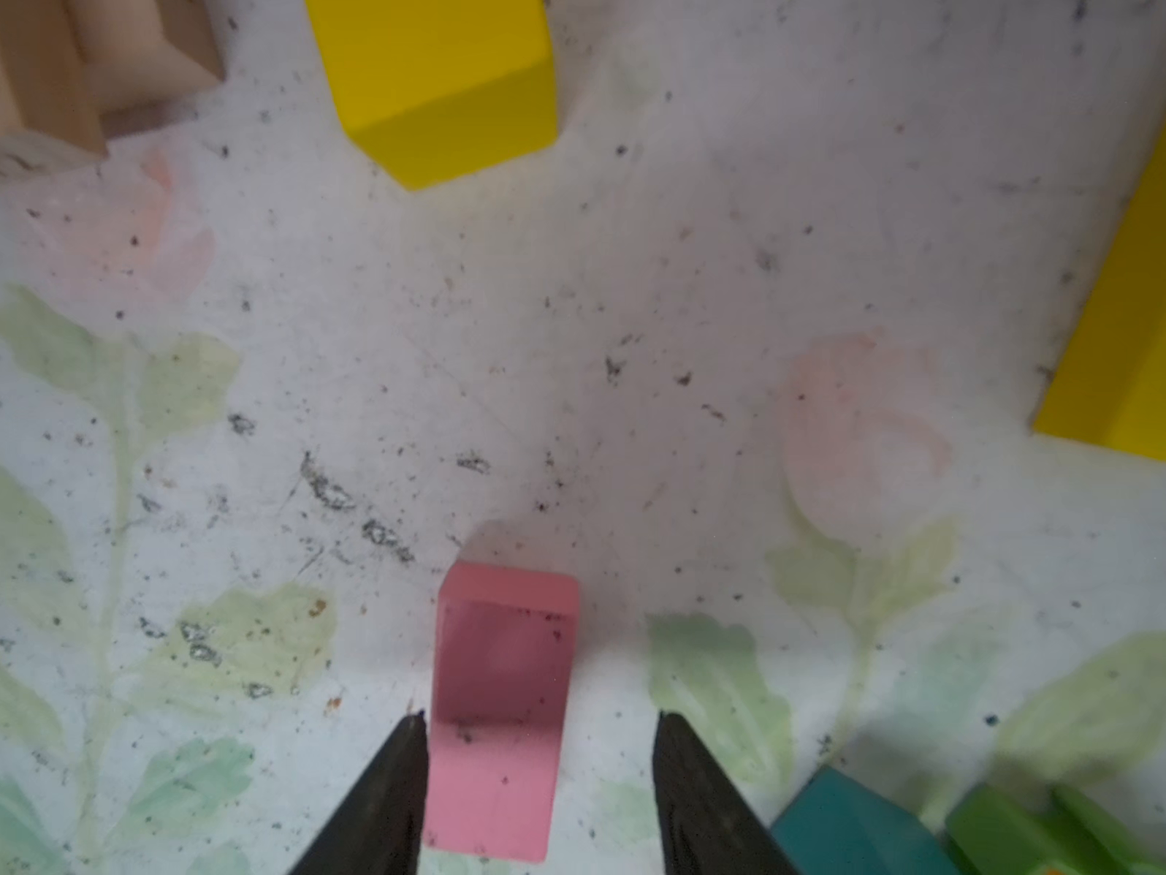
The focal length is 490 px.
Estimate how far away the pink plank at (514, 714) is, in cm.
10.0
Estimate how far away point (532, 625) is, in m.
0.10
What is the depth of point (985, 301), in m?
0.09
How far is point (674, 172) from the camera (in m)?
0.09
